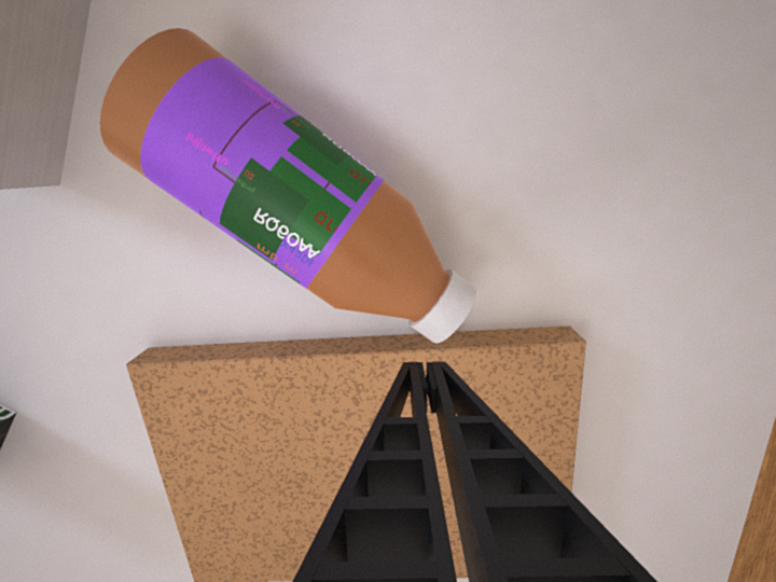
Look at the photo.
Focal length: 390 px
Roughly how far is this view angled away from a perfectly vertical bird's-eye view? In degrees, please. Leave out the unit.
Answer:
18
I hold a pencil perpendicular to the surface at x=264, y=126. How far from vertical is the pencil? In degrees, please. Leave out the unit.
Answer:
43
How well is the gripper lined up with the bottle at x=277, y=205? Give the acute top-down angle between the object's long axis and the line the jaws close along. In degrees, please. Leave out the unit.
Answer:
38
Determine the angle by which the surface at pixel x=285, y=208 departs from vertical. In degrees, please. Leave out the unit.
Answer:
87
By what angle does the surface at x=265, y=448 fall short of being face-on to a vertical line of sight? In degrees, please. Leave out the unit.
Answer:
0
